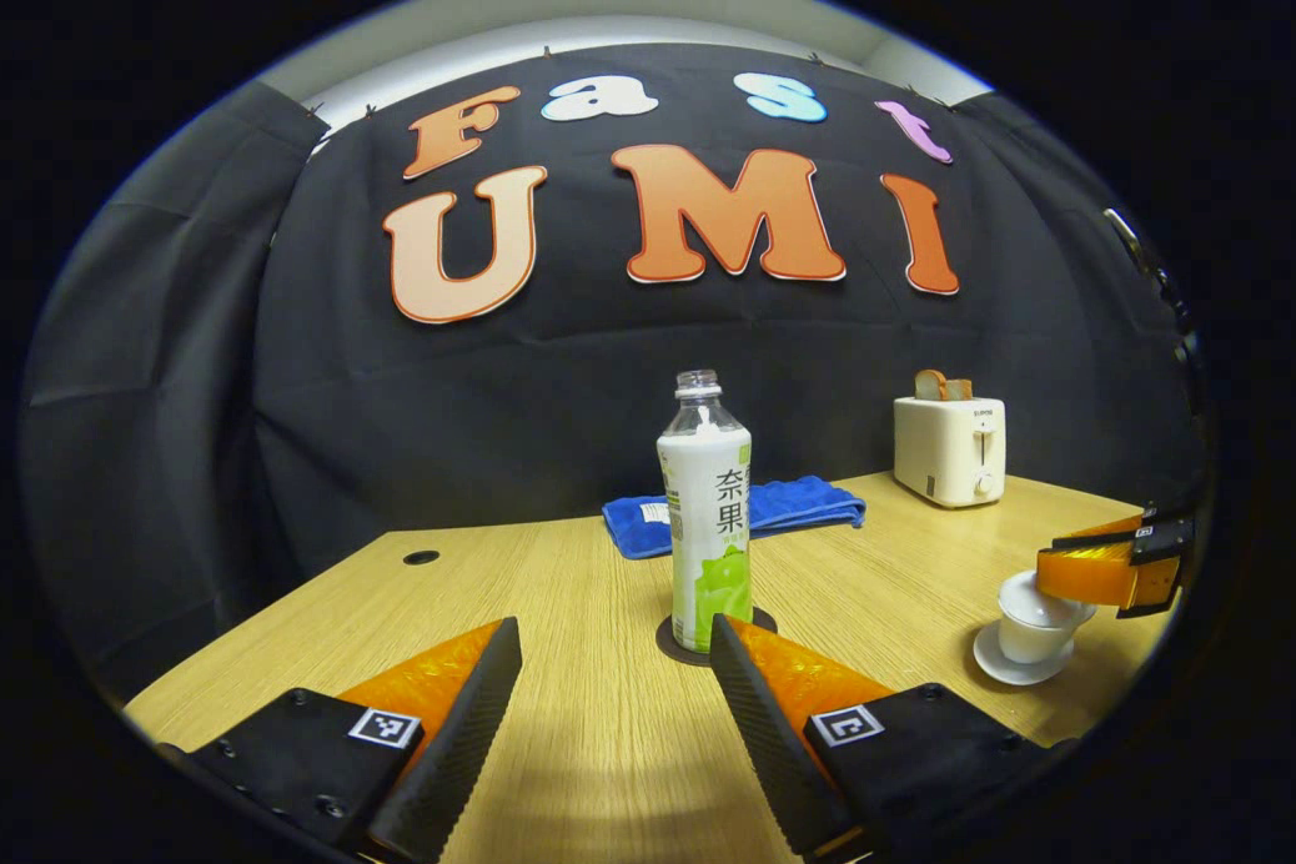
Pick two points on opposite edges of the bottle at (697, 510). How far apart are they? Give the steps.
Physical size ~ 5.0 cm
Edge pixels: (669, 511), (748, 510)
Apparent size = sqrt((748 - 669)**2 + (511 - 510)**2) = 79 px
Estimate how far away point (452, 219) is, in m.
0.551
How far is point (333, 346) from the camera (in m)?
0.568
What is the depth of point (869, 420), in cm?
60.7
